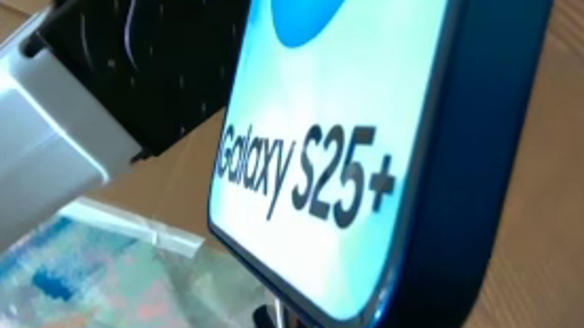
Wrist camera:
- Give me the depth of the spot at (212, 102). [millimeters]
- approx. 233 millimeters
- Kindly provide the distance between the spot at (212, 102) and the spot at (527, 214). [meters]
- approx. 0.359 meters
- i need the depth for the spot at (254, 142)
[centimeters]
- approx. 9.5 centimeters
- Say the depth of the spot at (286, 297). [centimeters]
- approx. 7.1 centimeters
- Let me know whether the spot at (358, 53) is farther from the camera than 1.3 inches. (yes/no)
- yes
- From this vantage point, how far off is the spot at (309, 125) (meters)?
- approx. 0.075 meters
